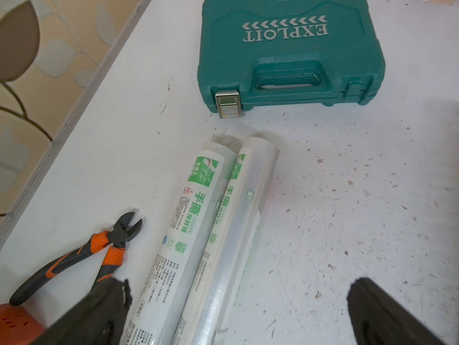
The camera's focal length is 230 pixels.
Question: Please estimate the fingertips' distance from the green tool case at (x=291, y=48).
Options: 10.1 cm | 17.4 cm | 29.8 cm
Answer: 29.8 cm

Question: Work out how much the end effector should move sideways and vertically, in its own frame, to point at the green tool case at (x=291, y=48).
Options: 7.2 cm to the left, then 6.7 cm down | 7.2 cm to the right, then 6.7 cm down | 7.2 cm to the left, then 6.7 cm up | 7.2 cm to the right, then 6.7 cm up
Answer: 7.2 cm to the right, then 6.7 cm up

